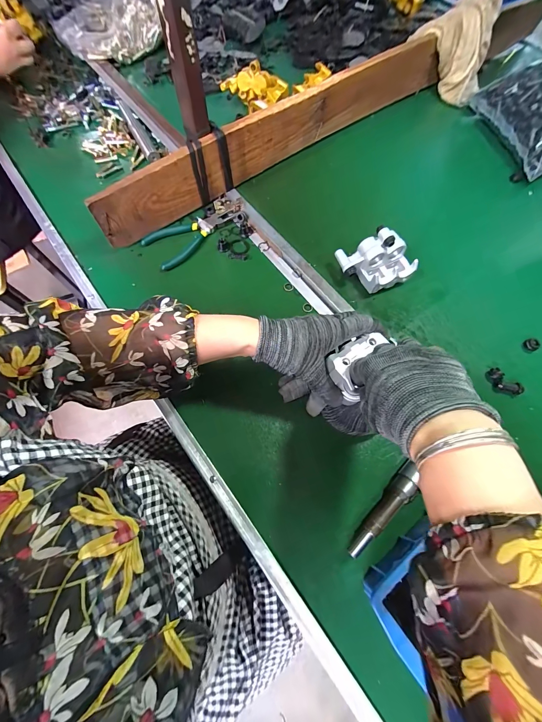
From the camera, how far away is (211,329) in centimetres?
30.4

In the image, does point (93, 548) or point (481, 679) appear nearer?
point (481, 679)

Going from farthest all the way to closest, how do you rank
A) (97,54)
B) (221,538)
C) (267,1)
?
(267,1) → (97,54) → (221,538)

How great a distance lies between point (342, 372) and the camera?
1.032 ft

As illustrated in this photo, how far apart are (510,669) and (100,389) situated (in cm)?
36.1

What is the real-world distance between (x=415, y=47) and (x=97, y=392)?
79.4 centimetres

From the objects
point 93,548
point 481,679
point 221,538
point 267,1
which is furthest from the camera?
point 267,1

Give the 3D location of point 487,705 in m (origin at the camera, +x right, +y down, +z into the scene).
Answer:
(0.094, 0.150, 0.128)

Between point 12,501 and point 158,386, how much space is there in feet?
0.565

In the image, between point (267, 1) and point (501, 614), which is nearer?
point (501, 614)

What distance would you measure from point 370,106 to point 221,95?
30.2 centimetres

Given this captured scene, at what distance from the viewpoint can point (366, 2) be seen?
737 millimetres

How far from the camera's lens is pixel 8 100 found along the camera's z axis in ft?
1.901

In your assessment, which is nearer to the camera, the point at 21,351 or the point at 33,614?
the point at 33,614

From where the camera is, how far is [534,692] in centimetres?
11.7

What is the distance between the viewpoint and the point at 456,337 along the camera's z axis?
1.443 ft

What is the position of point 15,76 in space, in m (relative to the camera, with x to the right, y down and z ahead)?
(-0.520, -0.581, 0.600)

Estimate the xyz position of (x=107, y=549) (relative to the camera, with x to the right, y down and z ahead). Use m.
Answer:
(-0.102, 0.118, 0.184)

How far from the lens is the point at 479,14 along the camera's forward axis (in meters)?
0.564

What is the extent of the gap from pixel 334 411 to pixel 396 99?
2.290ft

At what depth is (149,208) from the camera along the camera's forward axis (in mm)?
449

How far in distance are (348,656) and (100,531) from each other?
0.303 metres

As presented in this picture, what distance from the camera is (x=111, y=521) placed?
0.646ft
